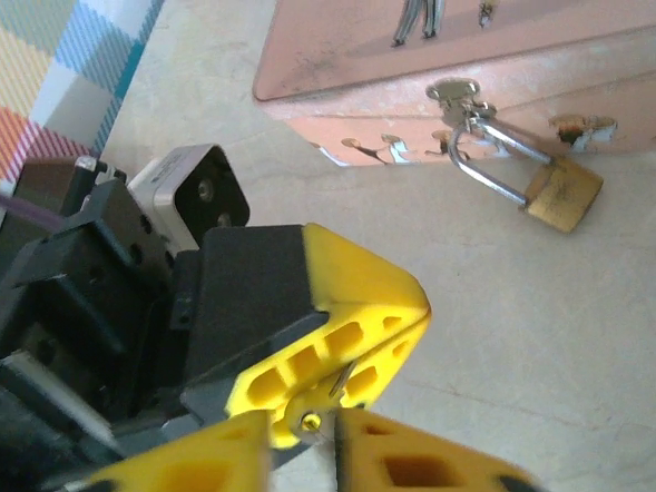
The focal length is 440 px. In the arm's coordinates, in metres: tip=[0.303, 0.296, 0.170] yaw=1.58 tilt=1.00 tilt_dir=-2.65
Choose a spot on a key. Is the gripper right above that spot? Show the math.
Key: pixel (339, 382)
Going straight down, the gripper lands at: (495, 437)
Offset right in the image ≈ -0.003 m
Offset up in the image ≈ 0.013 m
Image right, in the arm's axes = (cos(yaw), sin(yaw)) = (cos(1.58), sin(1.58)) = (-0.009, 1.000)
Image up, in the arm's axes = (-sin(yaw), cos(yaw)) = (-1.000, -0.009)
Move = offset right × image right + offset up × image up = -0.003 × (-0.009, 1.000) + 0.013 × (-1.000, -0.009) = (-0.013, -0.003) m
Target = tip + move = (0.303, 0.296) + (-0.013, -0.003) = (0.290, 0.293) m
Distance to move = √((-0.013)² + (-0.003)²) = 0.013 m
Lined up (within 0.02 m)? 0.013 < 0.02, so yes
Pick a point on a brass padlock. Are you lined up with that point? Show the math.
Brass padlock: pixel (561, 196)
Going straight down, the gripper lands at: (495, 437)
Offset right in the image ≈ 0.054 m
Offset up in the image ≈ 0.104 m
Image right, in the arm's axes = (cos(yaw), sin(yaw)) = (cos(1.58), sin(1.58)) = (-0.009, 1.000)
Image up, in the arm's axes = (-sin(yaw), cos(yaw)) = (-1.000, -0.009)
Move = offset right × image right + offset up × image up = 0.054 × (-0.009, 1.000) + 0.104 × (-1.000, -0.009) = (-0.104, 0.053) m
Target = tip + move = (0.303, 0.296) + (-0.104, 0.053) = (0.199, 0.349) m
Distance to move = √((-0.104)² + 0.053²) = 0.117 m
Lined up (within 0.02 m)? 0.117 ≥ 0.02, so no
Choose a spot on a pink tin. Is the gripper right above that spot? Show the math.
Pink tin: pixel (413, 67)
Going straight down, the gripper lands at: (495, 437)
Offset right in the image ≈ 0.015 m (measured in the arm's xy plane; from this camera angle, the point appears left of the landing spot)
Offset up in the image ≈ 0.150 m
Image right, in the arm's axes = (cos(yaw), sin(yaw)) = (cos(1.58), sin(1.58)) = (-0.009, 1.000)
Image up, in the arm's axes = (-sin(yaw), cos(yaw)) = (-1.000, -0.009)
Move = offset right × image right + offset up × image up = 0.015 × (-0.009, 1.000) + 0.150 × (-1.000, -0.009) = (-0.150, 0.014) m
Target = tip + move = (0.303, 0.296) + (-0.150, 0.014) = (0.153, 0.310) m
Distance to move = √((-0.150)² + 0.014²) = 0.151 m
Lined up (within 0.02 m)? 0.151 ≥ 0.02, so no
